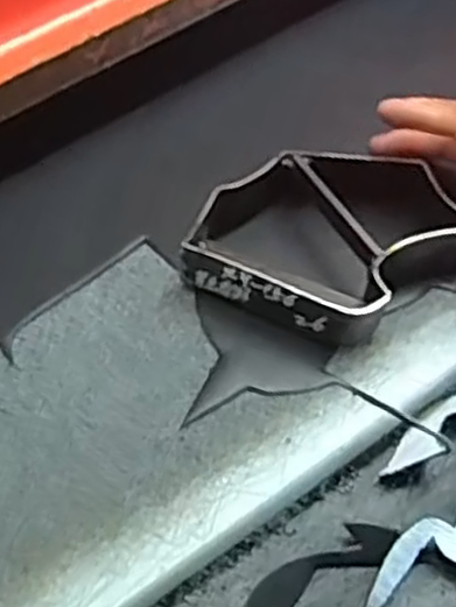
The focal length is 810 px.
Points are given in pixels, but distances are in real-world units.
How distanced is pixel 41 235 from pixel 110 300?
8.4 cm

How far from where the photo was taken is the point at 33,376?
41.7 centimetres

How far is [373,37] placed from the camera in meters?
0.578

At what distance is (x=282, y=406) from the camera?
1.362ft

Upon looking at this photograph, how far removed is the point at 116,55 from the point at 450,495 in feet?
1.003

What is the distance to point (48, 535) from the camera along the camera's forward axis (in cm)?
36.9

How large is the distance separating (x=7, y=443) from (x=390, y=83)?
0.336 meters

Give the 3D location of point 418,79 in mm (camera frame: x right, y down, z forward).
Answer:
(120, -138, 558)

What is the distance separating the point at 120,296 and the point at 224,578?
16.2cm

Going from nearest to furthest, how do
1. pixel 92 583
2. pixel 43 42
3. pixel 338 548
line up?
pixel 92 583
pixel 338 548
pixel 43 42

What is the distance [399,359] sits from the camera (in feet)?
1.426

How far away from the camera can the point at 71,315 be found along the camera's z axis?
440 mm

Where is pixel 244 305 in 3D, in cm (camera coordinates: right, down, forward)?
(0.8, 0.3, 44.1)

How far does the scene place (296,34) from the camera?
0.564 m

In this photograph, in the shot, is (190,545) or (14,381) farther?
(14,381)

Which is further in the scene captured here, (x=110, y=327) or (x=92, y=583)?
(x=110, y=327)

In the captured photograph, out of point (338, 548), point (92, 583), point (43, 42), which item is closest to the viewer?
point (92, 583)

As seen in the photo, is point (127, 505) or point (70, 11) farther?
point (70, 11)

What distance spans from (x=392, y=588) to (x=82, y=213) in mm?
284

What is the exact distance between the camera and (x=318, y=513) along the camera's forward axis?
1.376 ft

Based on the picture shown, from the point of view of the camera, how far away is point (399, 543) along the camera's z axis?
0.392 meters

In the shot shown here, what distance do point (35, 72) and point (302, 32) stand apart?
19.7 cm

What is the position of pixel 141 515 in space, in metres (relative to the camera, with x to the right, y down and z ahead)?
(-0.041, 0.102, 0.377)
